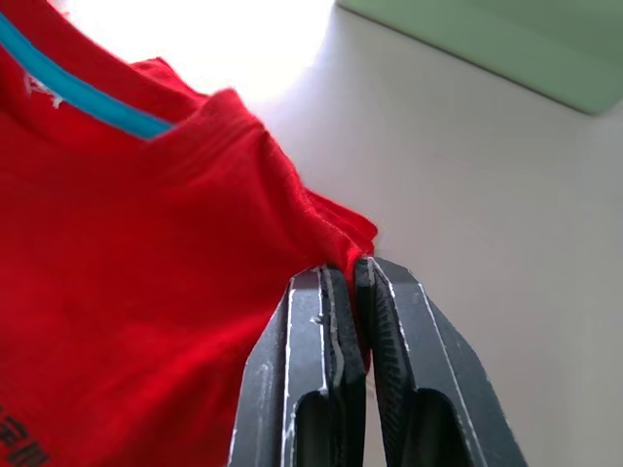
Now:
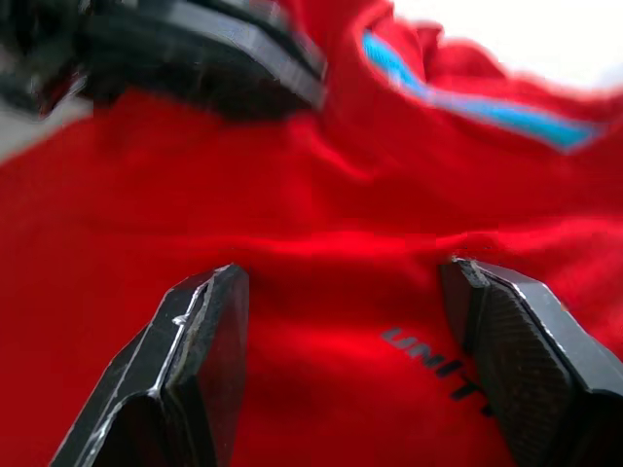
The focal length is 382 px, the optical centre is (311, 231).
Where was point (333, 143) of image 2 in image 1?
out of view
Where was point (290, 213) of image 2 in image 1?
out of view
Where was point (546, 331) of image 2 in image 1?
on the gripper
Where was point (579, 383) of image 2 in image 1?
on the gripper
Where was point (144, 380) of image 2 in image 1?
on the gripper
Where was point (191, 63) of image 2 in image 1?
out of view
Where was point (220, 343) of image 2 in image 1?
on the gripper
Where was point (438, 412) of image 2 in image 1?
out of view
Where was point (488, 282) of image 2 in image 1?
on the gripper
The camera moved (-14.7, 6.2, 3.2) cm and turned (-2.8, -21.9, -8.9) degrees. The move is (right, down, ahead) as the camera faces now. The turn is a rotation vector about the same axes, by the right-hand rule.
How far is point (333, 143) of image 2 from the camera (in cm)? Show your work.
Same point in image 1: out of view, so can't triangulate
Depth ≈ 12.6 cm
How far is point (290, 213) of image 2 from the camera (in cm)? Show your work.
Same point in image 1: out of view, so can't triangulate
Depth ≈ 11.2 cm
